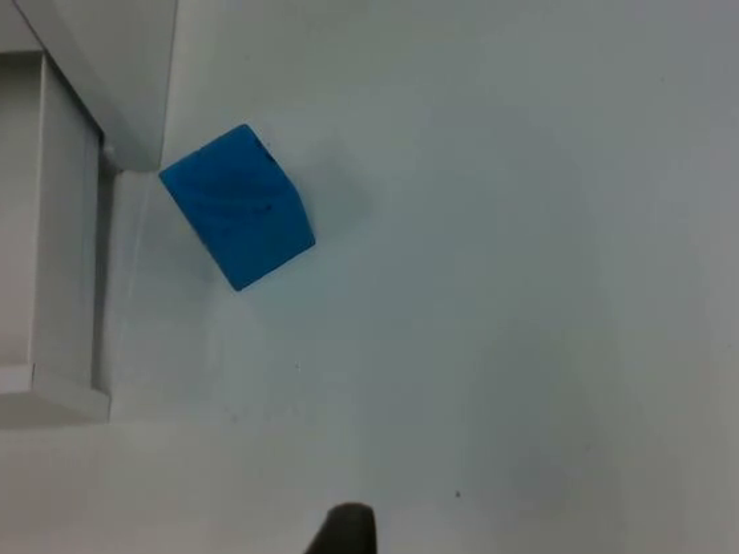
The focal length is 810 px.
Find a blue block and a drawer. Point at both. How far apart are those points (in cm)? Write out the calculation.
Blue block: at (230, 189), depth ≈ 38.0 cm
Drawer: at (41, 136), depth ≈ 35.7 cm
Gap across the image ≈ 7.9 cm
Depth gap = 38.0 − 35.7 = 2.3 cm
Straight-line distance = √(gap across the image² + depth gap²) = √(7.9² + 2.3²) = 8.2 cm
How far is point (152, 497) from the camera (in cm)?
37.9
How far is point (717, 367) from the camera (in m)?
0.392
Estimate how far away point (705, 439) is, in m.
0.379
